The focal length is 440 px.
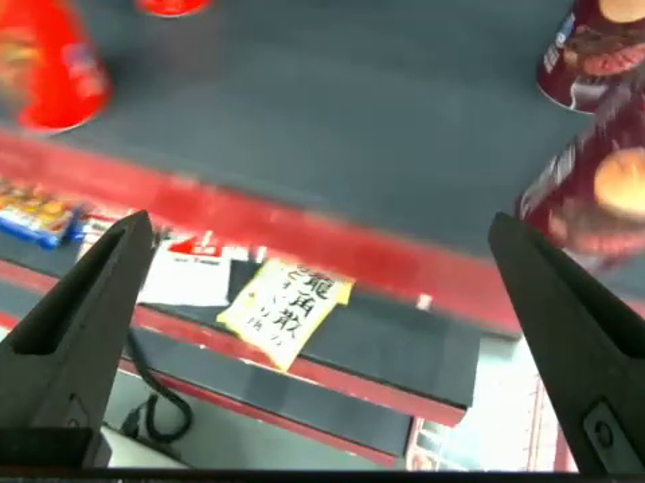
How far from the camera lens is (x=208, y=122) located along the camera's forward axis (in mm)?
311

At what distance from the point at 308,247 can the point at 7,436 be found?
9.35 inches

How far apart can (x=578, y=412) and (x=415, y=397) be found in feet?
1.915

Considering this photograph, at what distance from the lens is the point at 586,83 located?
1.037ft

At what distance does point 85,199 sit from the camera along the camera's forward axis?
0.314m

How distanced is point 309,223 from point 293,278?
15.93 inches

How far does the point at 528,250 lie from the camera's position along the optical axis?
0.349 ft

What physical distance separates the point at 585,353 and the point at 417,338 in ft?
1.985

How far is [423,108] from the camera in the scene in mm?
330

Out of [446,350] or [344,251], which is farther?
[446,350]

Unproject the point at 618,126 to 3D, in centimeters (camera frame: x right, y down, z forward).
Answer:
(12.8, -5.0, 20.5)

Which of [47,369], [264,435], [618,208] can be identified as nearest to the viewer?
[47,369]

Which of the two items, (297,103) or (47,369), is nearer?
(47,369)

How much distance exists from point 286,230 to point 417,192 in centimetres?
8.7

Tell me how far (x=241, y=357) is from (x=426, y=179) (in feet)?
1.582

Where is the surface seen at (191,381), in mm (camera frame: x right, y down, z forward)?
(-308, 328, 1010)

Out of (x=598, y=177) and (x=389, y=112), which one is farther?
(x=389, y=112)

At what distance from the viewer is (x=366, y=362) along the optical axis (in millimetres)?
649

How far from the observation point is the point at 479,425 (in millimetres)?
1060

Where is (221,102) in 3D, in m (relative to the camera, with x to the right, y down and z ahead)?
(-0.076, -0.103, 0.322)

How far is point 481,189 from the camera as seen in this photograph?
0.294m

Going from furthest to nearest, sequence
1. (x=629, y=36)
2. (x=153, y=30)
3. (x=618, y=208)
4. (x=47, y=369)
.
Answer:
(x=153, y=30), (x=629, y=36), (x=618, y=208), (x=47, y=369)

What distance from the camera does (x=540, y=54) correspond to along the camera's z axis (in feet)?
1.201
